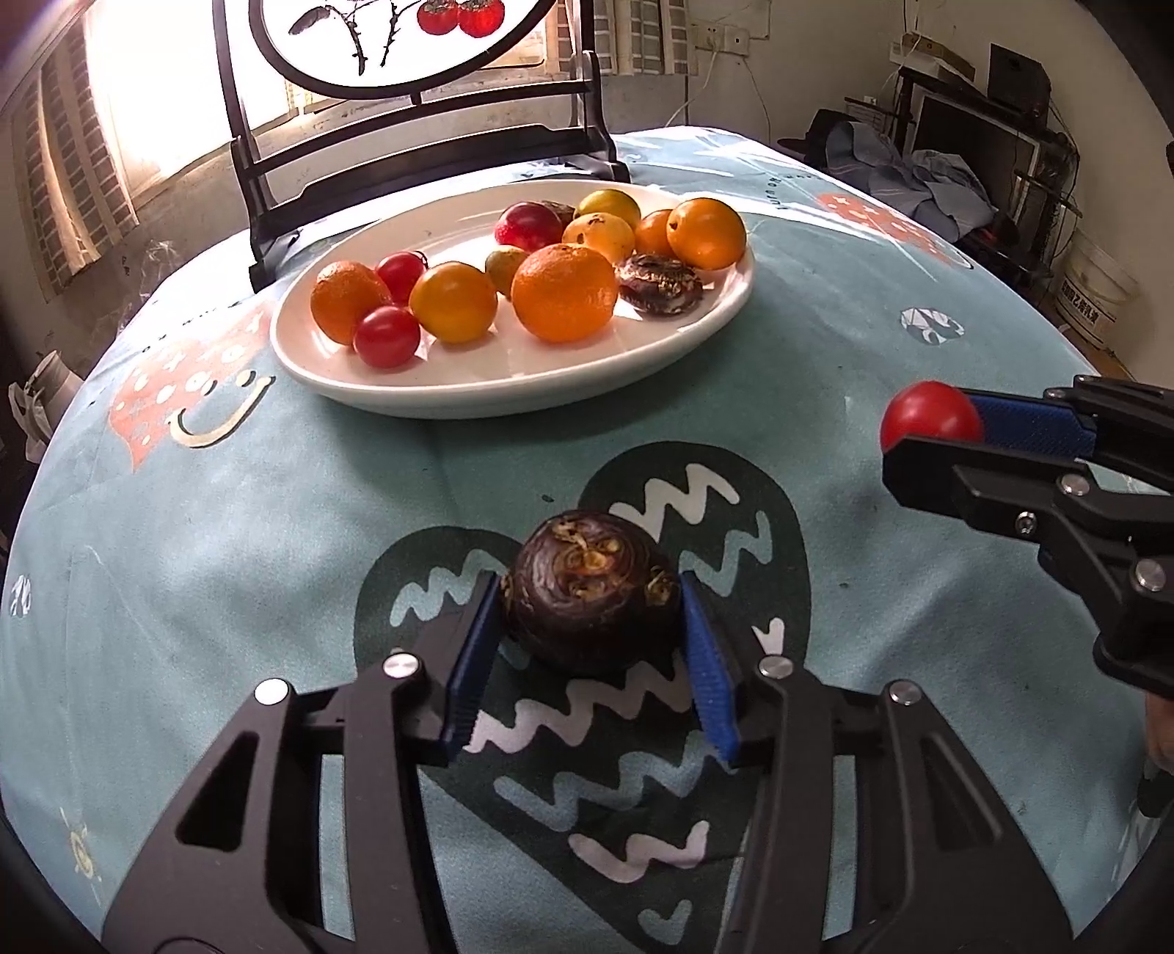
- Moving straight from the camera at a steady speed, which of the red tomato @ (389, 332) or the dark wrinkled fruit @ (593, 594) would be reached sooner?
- The dark wrinkled fruit
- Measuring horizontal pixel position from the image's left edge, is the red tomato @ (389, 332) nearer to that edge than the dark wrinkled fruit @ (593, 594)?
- Yes
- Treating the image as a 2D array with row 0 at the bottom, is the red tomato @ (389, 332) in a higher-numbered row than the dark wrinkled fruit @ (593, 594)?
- Yes
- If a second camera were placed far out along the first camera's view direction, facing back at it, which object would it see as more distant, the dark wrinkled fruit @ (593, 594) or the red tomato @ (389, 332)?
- The dark wrinkled fruit
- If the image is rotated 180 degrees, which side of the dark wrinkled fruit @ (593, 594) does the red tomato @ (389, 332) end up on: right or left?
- Right
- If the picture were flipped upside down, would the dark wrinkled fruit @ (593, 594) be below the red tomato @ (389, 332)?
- No
